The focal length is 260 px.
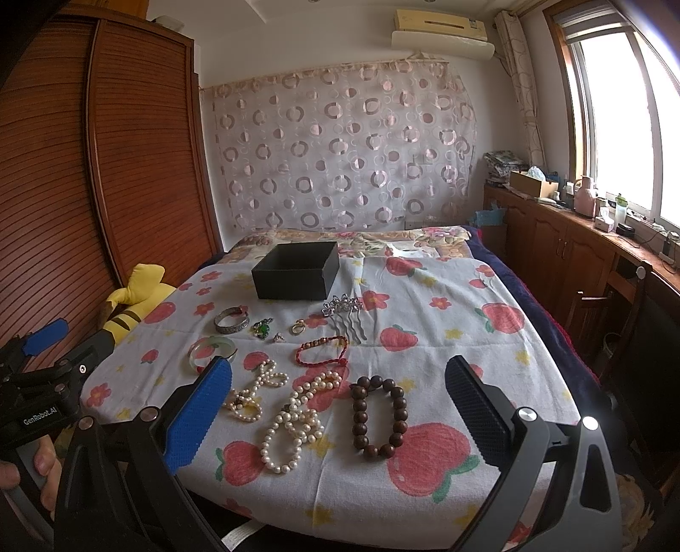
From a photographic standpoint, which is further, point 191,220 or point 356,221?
point 356,221

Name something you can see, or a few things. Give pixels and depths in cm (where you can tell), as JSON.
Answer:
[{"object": "small green charm", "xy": [262, 327], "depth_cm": 37.1}, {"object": "red cord bracelet", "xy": [322, 351]}, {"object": "silver hair comb", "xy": [347, 316], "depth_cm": 38.1}, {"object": "gold ring", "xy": [298, 327]}, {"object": "pearl necklace", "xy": [293, 423]}, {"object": "black box", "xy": [296, 276], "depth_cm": 41.0}]

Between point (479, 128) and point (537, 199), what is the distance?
0.92 metres

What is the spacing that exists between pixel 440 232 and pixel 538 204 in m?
0.72

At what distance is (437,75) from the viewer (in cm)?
151.8

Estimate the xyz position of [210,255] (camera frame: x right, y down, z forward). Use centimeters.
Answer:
(-74.7, -18.0, 138.5)

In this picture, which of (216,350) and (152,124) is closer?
(216,350)

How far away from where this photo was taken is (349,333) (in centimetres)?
34.9

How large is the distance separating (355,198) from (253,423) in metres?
2.12

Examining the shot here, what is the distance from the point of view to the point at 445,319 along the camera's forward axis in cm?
35.1

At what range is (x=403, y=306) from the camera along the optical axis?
393mm

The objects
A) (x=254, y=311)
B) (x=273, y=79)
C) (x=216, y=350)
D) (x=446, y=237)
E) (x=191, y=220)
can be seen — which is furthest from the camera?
(x=273, y=79)

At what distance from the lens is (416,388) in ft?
0.83

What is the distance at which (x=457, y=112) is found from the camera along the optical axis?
5.451 feet

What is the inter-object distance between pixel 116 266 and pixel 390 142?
2.04m

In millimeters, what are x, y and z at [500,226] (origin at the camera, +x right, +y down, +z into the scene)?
(1202, -450, 1650)

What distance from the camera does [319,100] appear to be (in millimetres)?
1740

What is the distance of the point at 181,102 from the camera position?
0.93 meters
